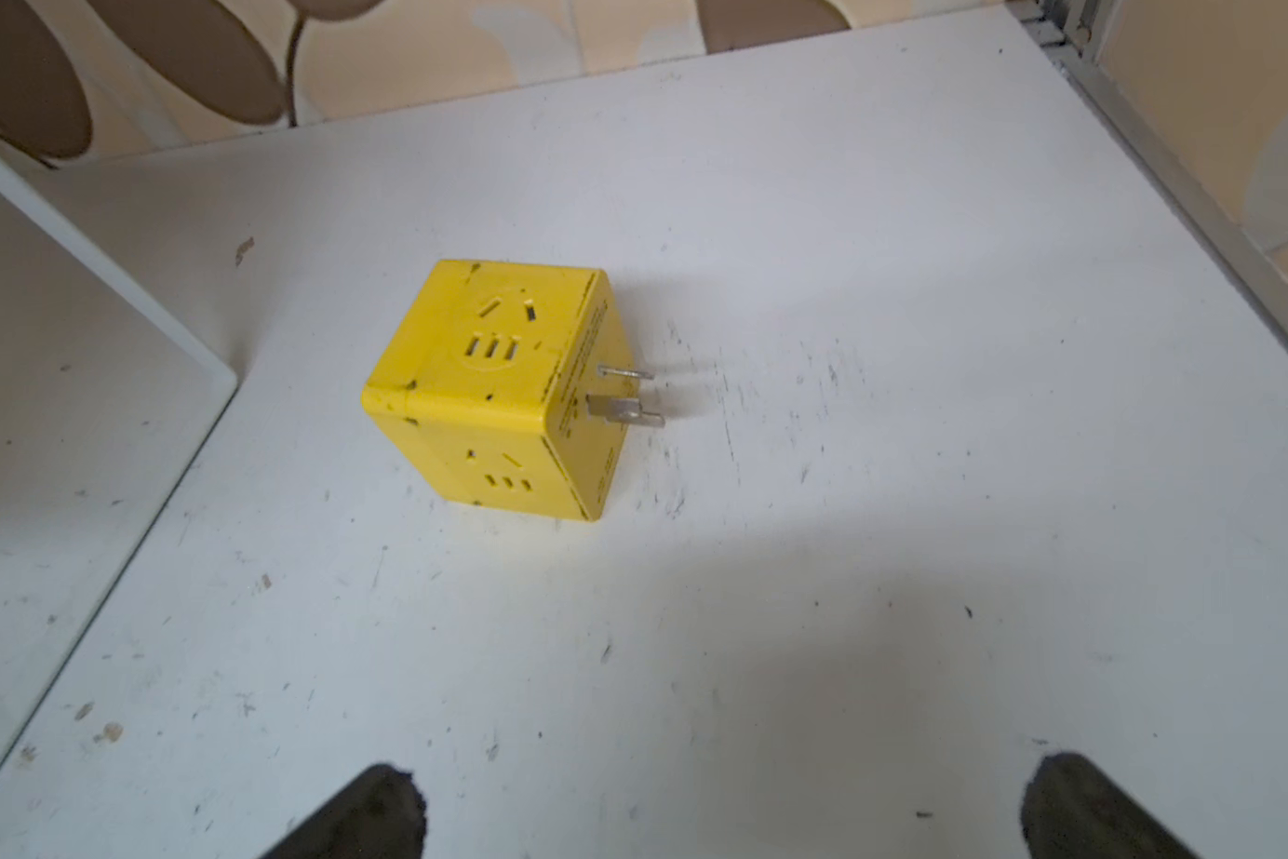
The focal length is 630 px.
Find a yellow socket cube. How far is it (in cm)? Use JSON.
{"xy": [495, 391], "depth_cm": 17.7}
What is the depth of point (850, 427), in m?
0.231
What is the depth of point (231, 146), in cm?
39.4
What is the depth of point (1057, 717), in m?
0.176
